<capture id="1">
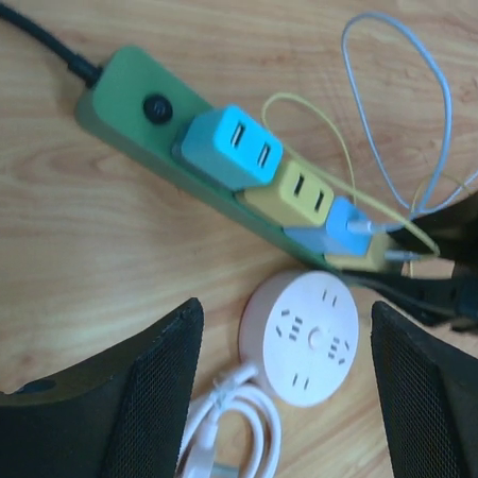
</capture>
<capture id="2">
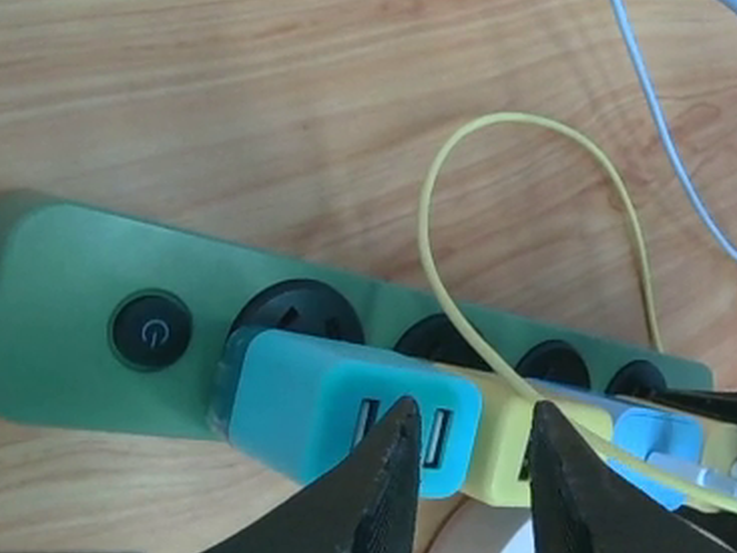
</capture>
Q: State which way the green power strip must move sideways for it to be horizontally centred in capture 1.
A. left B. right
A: B.
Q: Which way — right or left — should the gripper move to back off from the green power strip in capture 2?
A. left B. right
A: B.
